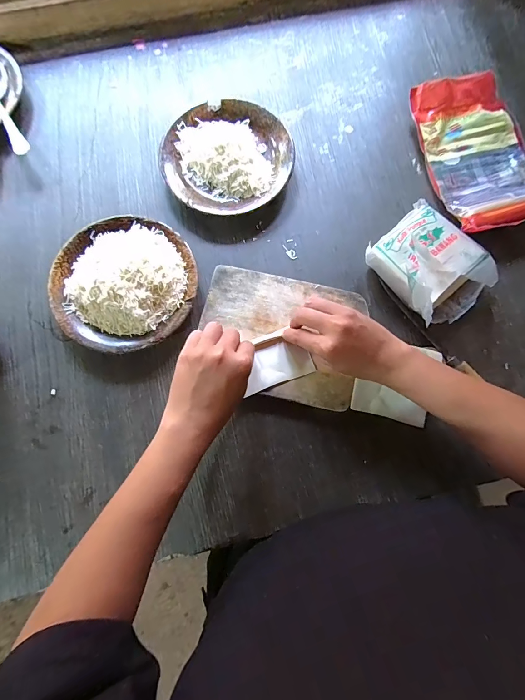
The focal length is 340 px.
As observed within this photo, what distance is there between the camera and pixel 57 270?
0.44m

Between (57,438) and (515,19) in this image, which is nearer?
(57,438)

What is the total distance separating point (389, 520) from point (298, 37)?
730mm

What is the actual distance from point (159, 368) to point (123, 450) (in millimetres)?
109

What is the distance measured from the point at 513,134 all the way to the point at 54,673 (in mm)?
800

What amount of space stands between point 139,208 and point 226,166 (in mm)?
139

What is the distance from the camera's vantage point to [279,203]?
1.627 feet

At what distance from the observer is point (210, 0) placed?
553mm

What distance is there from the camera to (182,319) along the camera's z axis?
17.16 inches

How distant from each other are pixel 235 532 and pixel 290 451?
0.12 m

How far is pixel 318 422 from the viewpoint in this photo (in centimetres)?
43.5

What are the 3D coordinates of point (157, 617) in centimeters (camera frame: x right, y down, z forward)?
(-36.6, 93.4, 119.1)

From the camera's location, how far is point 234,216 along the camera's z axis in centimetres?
48.6

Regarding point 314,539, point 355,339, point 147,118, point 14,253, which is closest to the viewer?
point 355,339

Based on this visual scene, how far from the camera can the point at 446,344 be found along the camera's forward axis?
44.9cm

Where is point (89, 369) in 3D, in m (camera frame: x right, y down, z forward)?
(-0.226, 0.025, 0.444)

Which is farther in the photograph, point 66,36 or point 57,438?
point 66,36

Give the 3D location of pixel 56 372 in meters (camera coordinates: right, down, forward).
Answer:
(-0.268, 0.029, 0.445)

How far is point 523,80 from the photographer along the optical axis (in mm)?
548

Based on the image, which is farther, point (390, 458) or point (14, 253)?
point (14, 253)

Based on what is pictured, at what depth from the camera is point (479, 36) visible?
0.56m

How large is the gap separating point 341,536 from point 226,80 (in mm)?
676

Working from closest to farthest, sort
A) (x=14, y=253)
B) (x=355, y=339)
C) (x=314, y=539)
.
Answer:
1. (x=355, y=339)
2. (x=314, y=539)
3. (x=14, y=253)
